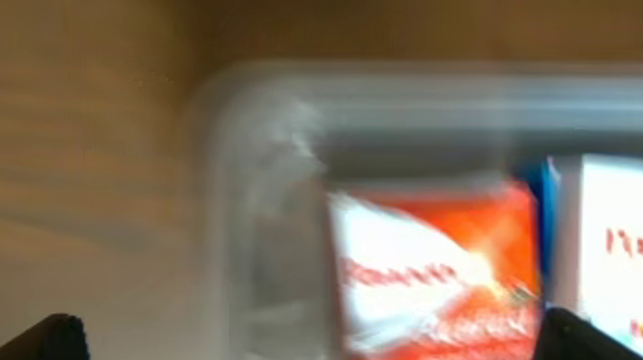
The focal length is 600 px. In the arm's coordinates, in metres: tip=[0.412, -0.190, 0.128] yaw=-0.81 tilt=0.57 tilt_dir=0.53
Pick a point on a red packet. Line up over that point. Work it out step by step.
Red packet: at (436, 255)
Where the gripper would land: (242, 251)
Error right in the picture ≈ 0.064 m
Error up in the picture ≈ 0.002 m
Picture right, in the arm's axes = (cos(yaw), sin(yaw)) = (cos(-0.81), sin(-0.81)) = (0.689, -0.724)
Picture up, in the arm's axes = (-sin(yaw), cos(yaw)) = (0.724, 0.689)
Move = error right × picture right + error up × picture up = 0.064 × (0.689, -0.724) + 0.002 × (0.724, 0.689) = (0.046, -0.045) m
Target = tip + move = (0.412, -0.190) + (0.046, -0.045) = (0.458, -0.235) m
Length of the move = √(0.046² + (-0.045)²) = 0.064 m
Lined up to begin with (within 0.02 m)? 0.064 ≥ 0.02, so no
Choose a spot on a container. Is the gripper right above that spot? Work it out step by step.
Container: at (318, 122)
Where the gripper would land: (242, 251)
Error right in the picture ≈ 0.030 m
Error up in the picture ≈ 0.050 m
Picture right, in the arm's axes = (cos(yaw), sin(yaw)) = (cos(-0.81), sin(-0.81)) = (0.689, -0.724)
Picture up, in the arm's axes = (-sin(yaw), cos(yaw)) = (0.724, 0.689)
Move = error right × picture right + error up × picture up = 0.030 × (0.689, -0.724) + 0.050 × (0.724, 0.689) = (0.057, 0.013) m
Target = tip + move = (0.412, -0.190) + (0.057, 0.013) = (0.469, -0.177) m
Length of the move = √(0.057² + 0.013²) = 0.058 m
Lined up (within 0.02 m)? 0.058 ≥ 0.02, so no
